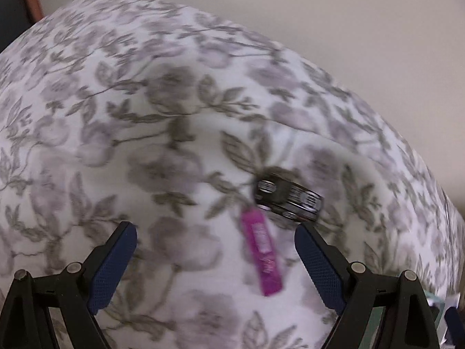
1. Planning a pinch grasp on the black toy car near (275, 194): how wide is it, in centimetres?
The black toy car near (275, 194): about 3.2 centimetres.
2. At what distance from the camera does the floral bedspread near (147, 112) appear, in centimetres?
It's 22.6 centimetres away.
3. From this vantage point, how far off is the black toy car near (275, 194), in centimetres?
About 18.6 centimetres from the camera.
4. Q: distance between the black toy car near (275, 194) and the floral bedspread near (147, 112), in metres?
It comes to 0.163 metres.
